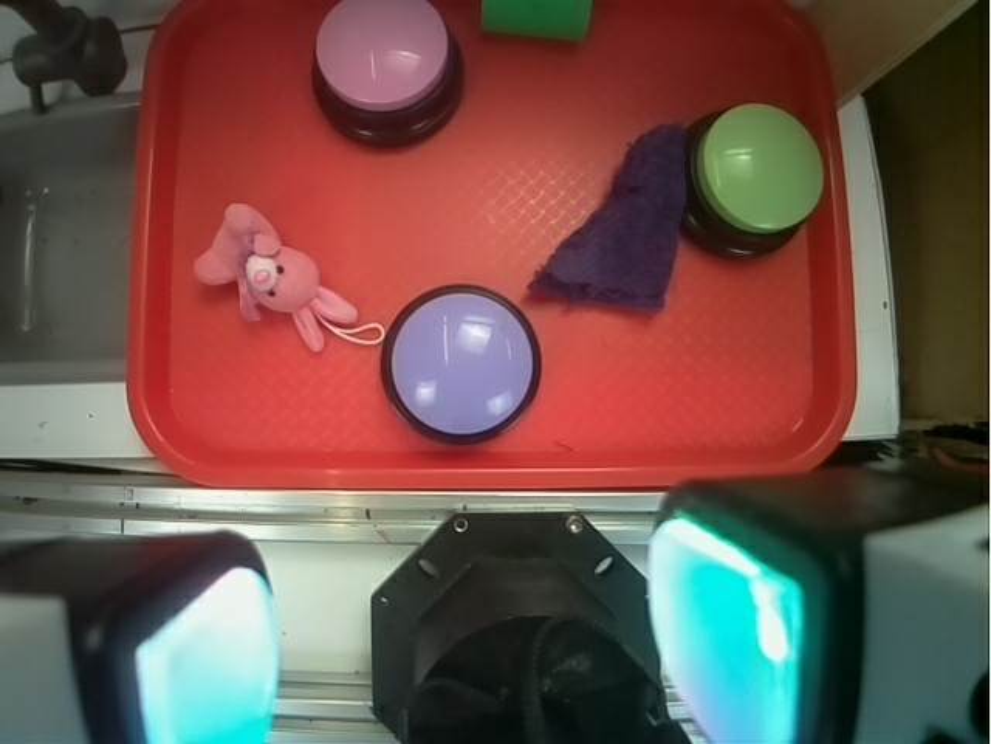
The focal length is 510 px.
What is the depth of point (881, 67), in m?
0.266
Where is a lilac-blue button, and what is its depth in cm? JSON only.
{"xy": [459, 360], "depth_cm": 25.5}
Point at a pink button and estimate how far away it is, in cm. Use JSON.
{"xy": [386, 61], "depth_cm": 26.0}
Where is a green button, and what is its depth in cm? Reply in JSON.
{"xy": [753, 168], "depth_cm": 26.7}
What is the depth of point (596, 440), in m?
0.287
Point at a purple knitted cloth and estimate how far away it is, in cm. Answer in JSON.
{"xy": [621, 241], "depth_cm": 27.4}
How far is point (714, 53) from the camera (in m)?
0.297
